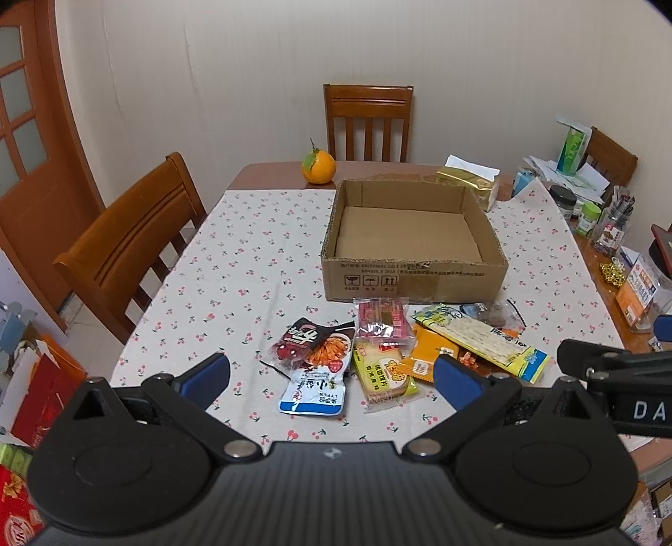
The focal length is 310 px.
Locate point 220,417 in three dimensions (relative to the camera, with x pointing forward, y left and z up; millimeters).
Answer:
(322, 130, -156)

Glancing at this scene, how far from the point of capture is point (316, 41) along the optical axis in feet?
3.495

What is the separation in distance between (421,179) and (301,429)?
2.124 feet

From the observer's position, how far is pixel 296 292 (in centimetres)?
46.3

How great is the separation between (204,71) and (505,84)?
1.427 m

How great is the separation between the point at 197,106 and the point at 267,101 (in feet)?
1.232

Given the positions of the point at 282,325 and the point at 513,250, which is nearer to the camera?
the point at 282,325

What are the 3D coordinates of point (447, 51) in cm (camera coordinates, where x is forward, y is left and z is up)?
(102.5, -50.4, 101.0)

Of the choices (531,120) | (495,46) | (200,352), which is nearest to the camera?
(200,352)

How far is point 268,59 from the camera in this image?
1131mm

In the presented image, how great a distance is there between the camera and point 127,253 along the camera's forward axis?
0.496 metres

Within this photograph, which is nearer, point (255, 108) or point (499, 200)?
point (499, 200)

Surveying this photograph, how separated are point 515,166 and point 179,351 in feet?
5.469

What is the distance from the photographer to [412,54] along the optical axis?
1065 mm

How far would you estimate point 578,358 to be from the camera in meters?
0.115

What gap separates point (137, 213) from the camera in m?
0.525

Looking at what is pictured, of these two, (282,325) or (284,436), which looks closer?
(284,436)

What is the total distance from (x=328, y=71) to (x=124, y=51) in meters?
1.125

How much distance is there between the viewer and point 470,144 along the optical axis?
1322 millimetres

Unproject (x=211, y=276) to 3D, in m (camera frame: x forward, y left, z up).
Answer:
(0.496, 0.202, 0.010)

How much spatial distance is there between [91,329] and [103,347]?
19.5 centimetres

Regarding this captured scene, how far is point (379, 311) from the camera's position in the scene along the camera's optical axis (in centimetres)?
39.6

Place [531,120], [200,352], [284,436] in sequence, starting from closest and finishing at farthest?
1. [284,436]
2. [200,352]
3. [531,120]
